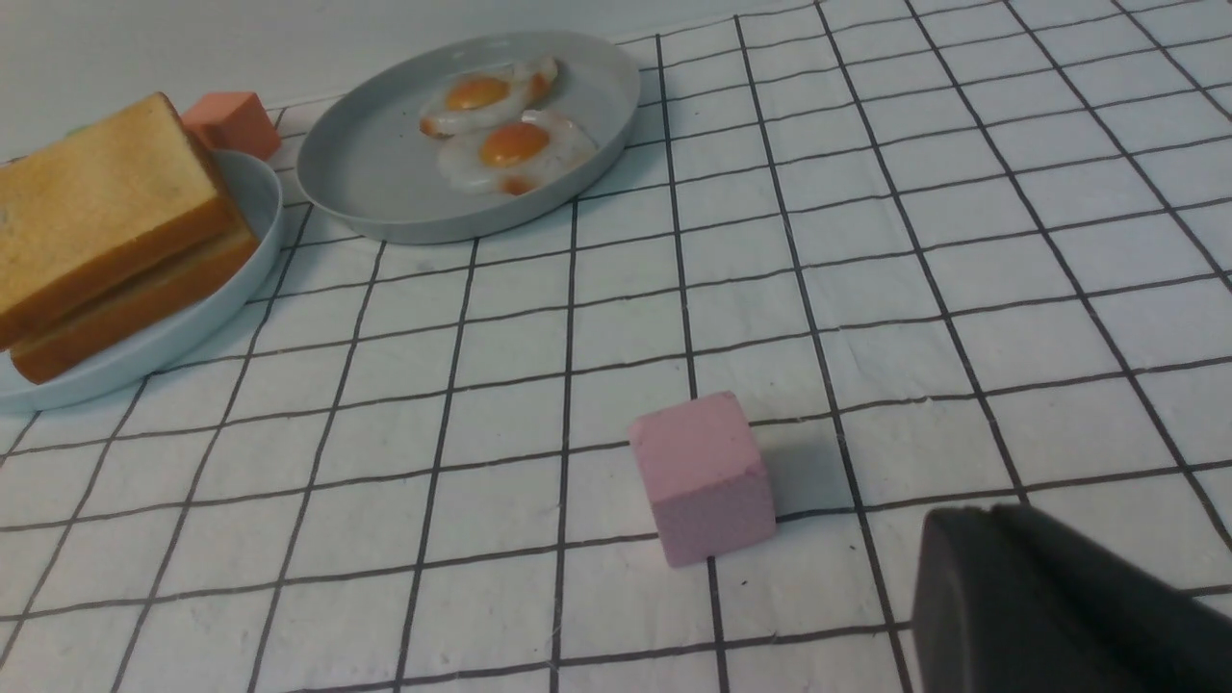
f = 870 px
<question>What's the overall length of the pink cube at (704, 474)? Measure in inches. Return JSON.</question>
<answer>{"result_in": 1.8}</answer>
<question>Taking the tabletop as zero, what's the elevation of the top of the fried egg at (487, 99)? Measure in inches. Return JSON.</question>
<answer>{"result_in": 0.6}</answer>
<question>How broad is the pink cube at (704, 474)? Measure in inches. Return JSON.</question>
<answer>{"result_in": 1.3}</answer>
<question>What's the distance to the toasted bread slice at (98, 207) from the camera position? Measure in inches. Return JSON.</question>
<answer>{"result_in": 16.1}</answer>
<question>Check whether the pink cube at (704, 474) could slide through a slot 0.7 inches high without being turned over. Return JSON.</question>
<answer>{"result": false}</answer>
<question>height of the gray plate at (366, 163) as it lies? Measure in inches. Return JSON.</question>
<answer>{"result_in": 0.7}</answer>
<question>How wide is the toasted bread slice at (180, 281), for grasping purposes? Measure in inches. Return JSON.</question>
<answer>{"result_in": 0.9}</answer>
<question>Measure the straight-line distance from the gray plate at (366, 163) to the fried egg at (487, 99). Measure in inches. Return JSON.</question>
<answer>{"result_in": 2.9}</answer>
